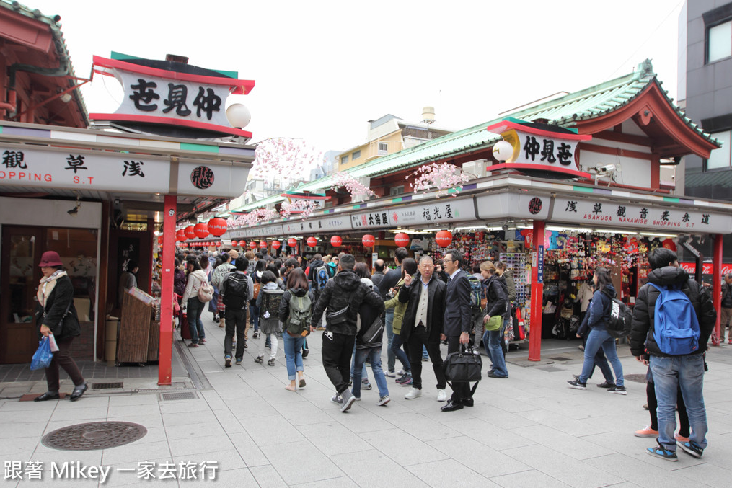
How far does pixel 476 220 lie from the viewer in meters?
10.8

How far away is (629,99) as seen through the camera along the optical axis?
11723 millimetres

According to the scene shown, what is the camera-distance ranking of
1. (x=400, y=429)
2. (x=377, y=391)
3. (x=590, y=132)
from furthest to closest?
(x=590, y=132), (x=377, y=391), (x=400, y=429)

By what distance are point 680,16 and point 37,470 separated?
27.9 metres

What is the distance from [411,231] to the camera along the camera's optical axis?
1430 cm

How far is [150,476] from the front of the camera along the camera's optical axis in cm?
437

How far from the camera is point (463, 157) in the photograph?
14.2 meters

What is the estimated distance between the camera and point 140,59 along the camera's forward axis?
7.35 metres

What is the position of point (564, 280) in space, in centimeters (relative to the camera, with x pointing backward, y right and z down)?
(-1272, 511, 95)

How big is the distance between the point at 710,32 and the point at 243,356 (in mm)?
23270

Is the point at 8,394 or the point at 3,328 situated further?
the point at 3,328

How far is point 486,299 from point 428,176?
457cm

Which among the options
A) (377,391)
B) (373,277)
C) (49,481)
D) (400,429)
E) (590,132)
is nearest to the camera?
(49,481)

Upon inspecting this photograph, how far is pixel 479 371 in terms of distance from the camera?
650 centimetres

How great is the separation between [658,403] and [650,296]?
110 centimetres

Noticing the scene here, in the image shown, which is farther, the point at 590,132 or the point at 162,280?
the point at 590,132

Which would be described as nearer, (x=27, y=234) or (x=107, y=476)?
(x=107, y=476)

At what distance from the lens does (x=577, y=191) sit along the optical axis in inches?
399

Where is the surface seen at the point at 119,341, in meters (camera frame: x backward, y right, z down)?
(-8.67, -4.34, 1.71)

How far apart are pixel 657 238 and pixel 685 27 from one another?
14.0 m

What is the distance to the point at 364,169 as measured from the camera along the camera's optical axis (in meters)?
21.5

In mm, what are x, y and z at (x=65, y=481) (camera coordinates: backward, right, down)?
(-4228, -2571, 2040)

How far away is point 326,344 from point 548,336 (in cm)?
838
